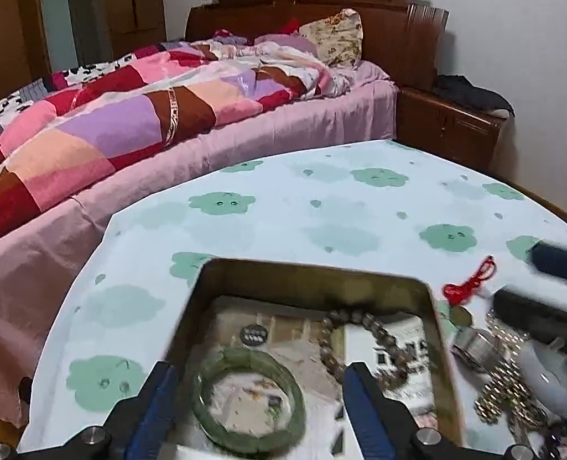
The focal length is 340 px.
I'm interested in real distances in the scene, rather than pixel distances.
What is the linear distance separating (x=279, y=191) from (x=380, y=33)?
1.65m

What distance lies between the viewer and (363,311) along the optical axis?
0.23 meters

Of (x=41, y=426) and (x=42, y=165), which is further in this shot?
(x=42, y=165)

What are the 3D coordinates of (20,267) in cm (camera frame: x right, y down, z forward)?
(-54.7, 5.7, 55.4)

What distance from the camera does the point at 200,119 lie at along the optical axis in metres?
0.92

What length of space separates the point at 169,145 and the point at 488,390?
2.860ft

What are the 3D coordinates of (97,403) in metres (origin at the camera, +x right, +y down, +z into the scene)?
(-0.111, 0.101, 0.162)

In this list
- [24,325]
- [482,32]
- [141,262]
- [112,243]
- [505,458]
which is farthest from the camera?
[482,32]

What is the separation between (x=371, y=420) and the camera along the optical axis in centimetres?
8.3

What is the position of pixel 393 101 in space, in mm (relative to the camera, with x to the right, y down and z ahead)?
(537, -637, 1525)

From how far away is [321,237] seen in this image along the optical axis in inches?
12.23

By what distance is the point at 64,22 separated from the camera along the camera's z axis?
264.2cm

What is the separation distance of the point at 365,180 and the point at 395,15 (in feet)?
5.28

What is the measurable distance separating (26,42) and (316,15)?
2378 millimetres

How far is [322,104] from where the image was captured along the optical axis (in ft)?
4.07

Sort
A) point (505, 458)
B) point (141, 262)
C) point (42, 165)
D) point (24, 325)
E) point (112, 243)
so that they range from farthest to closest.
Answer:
point (42, 165) → point (24, 325) → point (112, 243) → point (141, 262) → point (505, 458)

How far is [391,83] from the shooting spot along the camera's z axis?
1.56m

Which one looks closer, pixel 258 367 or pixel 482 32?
pixel 258 367

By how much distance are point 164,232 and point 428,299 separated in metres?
0.23

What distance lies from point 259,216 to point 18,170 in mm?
661

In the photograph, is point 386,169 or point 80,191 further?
point 80,191

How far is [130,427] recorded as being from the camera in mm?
70

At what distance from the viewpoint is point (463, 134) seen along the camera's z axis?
1385 mm
